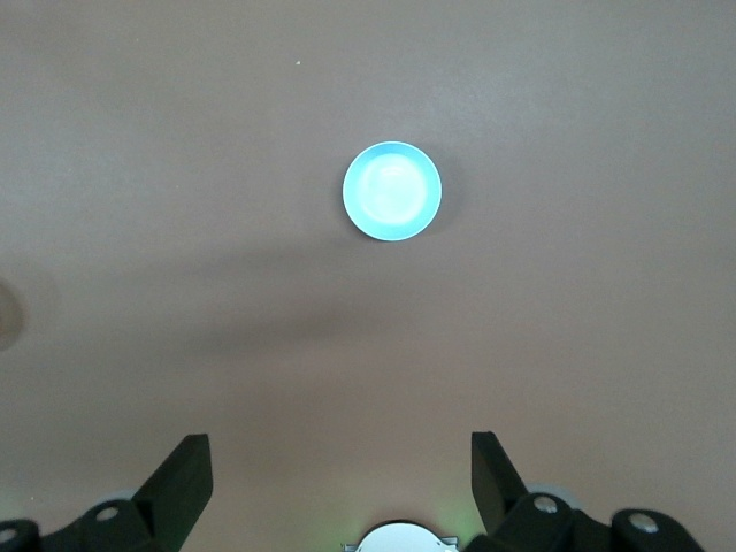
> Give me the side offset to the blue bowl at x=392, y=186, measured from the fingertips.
right: 4.3 centimetres
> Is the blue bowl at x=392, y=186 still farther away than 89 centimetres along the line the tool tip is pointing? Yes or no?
no
